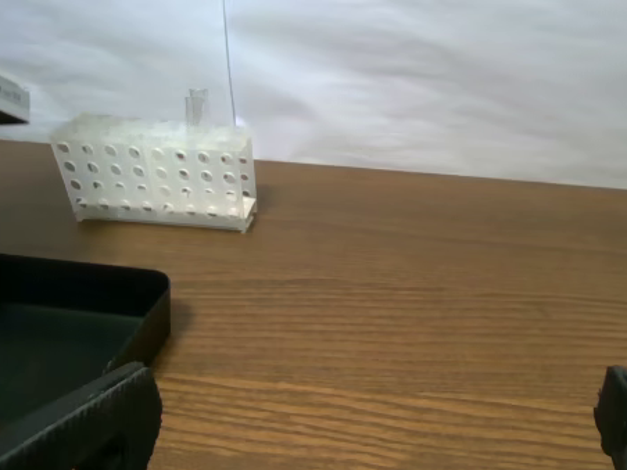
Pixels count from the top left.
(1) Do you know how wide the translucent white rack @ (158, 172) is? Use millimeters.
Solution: 101 mm.
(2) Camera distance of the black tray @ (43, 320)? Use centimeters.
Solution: 34.0 cm.
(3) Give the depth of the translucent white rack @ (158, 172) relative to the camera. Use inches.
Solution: 17.3 in.
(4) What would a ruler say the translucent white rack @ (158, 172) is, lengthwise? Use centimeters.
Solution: 18.9 cm.
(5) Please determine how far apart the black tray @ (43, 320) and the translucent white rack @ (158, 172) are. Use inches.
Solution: 6.6 in.
